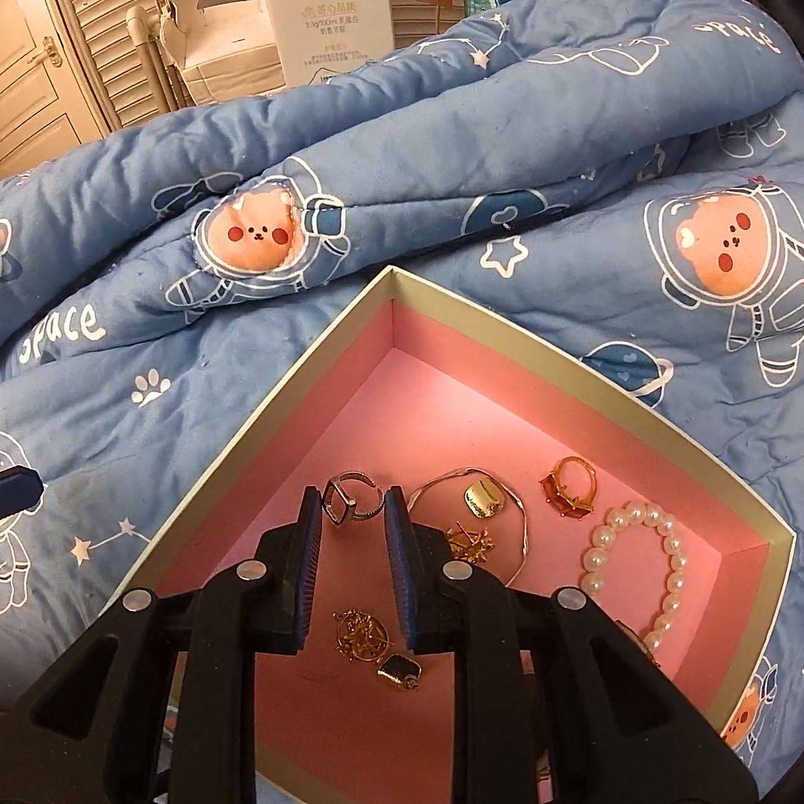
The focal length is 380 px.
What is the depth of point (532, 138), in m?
0.105
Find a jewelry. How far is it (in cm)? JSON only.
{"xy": [350, 506], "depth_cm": 13.8}
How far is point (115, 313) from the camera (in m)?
0.150
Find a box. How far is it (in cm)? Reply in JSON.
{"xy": [419, 383], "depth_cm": 15.7}
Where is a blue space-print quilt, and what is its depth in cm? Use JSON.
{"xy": [628, 180], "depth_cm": 11.5}
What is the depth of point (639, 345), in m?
0.135
